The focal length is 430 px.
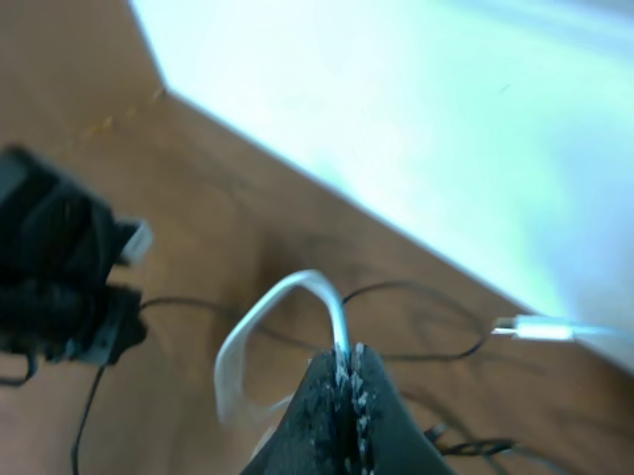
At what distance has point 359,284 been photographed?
2.006ft

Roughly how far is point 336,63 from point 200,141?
0.404m

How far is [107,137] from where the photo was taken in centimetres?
87.2

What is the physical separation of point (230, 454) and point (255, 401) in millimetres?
63

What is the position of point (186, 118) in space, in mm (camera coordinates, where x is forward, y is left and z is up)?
(880, 262, 242)

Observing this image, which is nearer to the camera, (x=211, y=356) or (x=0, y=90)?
(x=211, y=356)

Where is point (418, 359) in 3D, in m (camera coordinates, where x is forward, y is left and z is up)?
(0.538, -0.128, -0.155)

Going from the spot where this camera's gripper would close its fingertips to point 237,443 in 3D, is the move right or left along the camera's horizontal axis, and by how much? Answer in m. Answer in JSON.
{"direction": "left", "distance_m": 0.098}

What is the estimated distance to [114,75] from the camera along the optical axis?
85.3cm

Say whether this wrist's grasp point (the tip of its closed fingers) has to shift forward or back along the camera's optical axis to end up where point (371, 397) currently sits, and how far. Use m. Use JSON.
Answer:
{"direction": "back", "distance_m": 0.022}

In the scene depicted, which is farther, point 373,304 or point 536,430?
point 373,304

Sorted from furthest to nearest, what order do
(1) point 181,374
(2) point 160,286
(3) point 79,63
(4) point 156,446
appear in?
(3) point 79,63
(2) point 160,286
(1) point 181,374
(4) point 156,446

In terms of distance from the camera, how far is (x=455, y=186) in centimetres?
51.2

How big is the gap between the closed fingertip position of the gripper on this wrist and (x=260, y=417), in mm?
468

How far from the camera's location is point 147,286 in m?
0.650

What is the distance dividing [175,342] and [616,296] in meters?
0.542

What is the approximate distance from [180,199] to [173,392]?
33.2cm

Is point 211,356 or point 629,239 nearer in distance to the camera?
point 629,239

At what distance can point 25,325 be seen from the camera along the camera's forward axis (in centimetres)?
29.9

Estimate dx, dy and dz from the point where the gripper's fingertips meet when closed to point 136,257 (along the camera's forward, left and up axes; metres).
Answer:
(0.305, 0.169, 0.016)

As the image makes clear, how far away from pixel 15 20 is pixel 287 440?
87.7 cm

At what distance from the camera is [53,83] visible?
787 millimetres

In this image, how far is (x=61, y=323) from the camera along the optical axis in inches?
12.84

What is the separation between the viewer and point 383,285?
60.6 cm

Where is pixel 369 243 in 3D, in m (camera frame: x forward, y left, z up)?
(0.650, -0.080, -0.009)

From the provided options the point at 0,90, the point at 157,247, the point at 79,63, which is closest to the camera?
the point at 157,247

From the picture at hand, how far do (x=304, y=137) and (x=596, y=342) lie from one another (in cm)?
49.6
